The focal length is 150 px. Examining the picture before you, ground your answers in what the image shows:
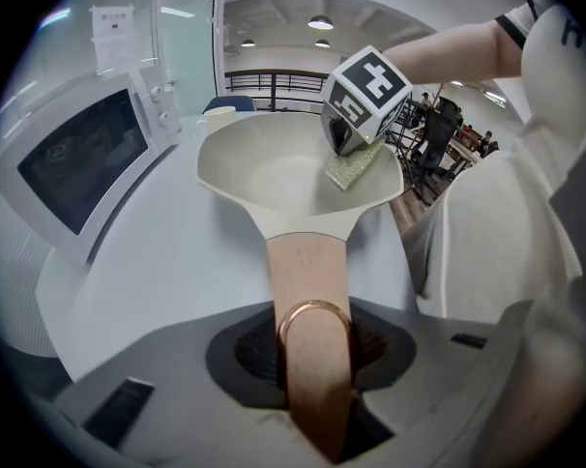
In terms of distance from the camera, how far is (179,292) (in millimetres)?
160

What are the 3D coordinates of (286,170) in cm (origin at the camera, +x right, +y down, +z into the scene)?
(-1.3, -11.9, 25.8)

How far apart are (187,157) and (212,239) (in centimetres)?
30.8

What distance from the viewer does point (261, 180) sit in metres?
0.244

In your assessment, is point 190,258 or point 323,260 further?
point 190,258

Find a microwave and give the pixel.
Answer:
(78, 165)

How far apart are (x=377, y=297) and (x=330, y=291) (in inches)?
5.08

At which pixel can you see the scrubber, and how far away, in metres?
(353, 168), 0.234 metres

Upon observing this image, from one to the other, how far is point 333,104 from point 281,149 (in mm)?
150

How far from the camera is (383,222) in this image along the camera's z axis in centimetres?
23.4

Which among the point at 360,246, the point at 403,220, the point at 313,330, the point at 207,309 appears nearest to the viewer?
the point at 313,330

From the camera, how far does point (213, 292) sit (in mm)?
165

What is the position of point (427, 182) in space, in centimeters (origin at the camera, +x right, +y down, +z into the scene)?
(177.4, -66.9, 138.9)

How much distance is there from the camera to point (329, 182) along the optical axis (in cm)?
25.1

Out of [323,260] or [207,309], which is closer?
[323,260]

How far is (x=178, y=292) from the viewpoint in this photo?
161 mm

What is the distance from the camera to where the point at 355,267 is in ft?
0.622

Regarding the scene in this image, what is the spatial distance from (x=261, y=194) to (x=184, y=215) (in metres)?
0.144

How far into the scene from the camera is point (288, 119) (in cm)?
26.1
